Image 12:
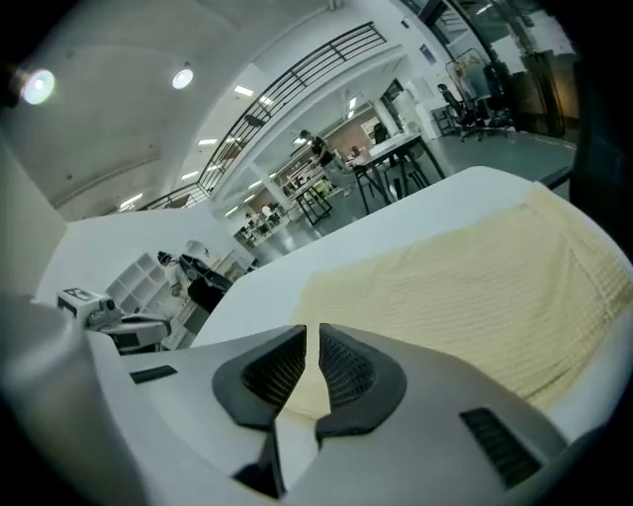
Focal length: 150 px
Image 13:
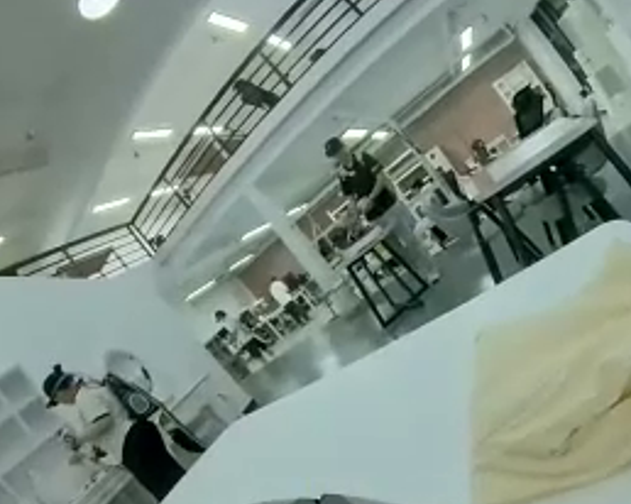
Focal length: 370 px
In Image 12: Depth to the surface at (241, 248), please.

Measured from the camera, the surface at (241, 248) is 3.95 m away.

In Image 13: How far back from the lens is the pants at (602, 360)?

The pants at (602, 360) sit 0.23 m from the camera.

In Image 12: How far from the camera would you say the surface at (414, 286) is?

The z-distance from the camera to the surface at (414, 286) is 0.18 m.

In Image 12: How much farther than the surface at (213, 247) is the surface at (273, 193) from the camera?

Along the optical axis, the surface at (273, 193) lies beyond the surface at (213, 247) by 1.40 m.

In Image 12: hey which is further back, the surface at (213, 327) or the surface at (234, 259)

Between the surface at (213, 327) and the surface at (234, 259), the object deeper in the scene is the surface at (234, 259).

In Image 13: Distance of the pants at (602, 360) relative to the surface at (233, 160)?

The estimated distance from the pants at (602, 360) to the surface at (233, 160) is 5.48 m.

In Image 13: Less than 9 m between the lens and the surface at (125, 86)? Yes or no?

yes

